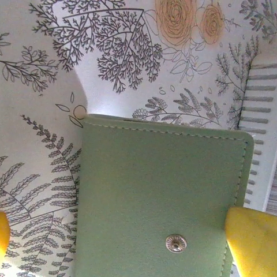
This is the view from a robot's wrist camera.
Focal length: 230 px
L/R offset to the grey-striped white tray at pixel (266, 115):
right by 0.135 m
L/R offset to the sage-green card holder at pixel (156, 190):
right by 0.017 m
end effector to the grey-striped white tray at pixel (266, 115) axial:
0.118 m
